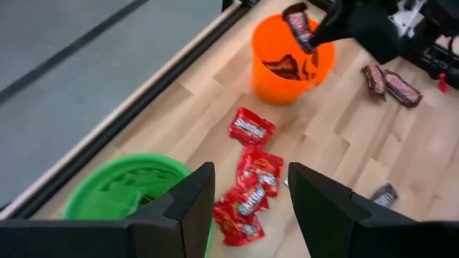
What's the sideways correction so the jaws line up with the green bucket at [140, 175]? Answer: My estimate is 5.4 in to the left.
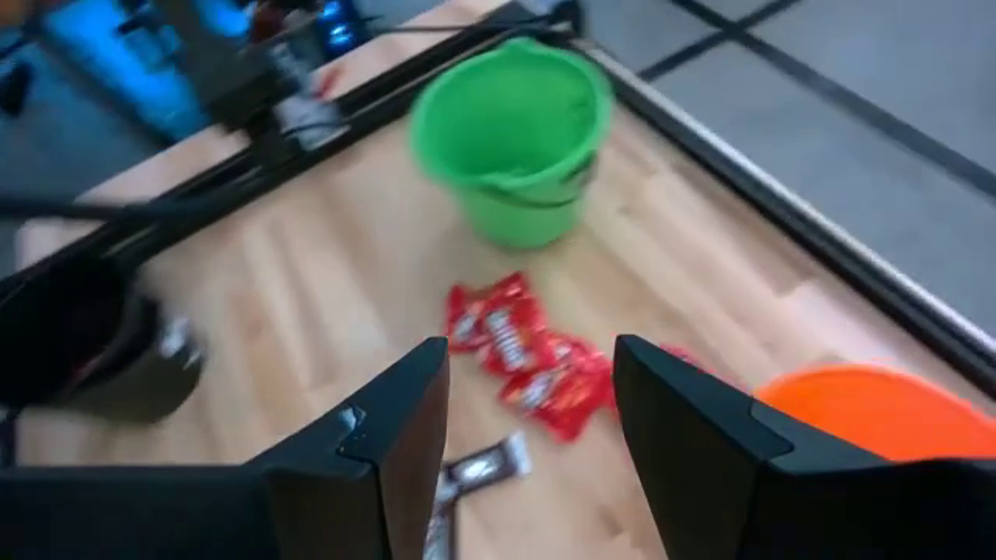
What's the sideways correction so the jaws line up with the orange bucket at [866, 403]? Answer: My estimate is 8.1 in to the right.
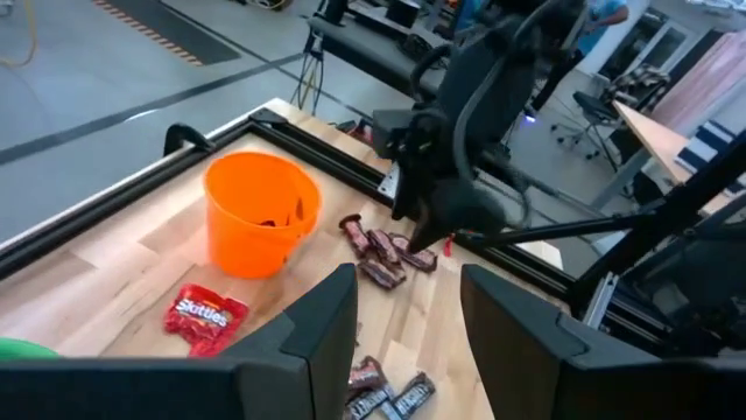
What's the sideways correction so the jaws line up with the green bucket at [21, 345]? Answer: My estimate is 9.4 in to the left.
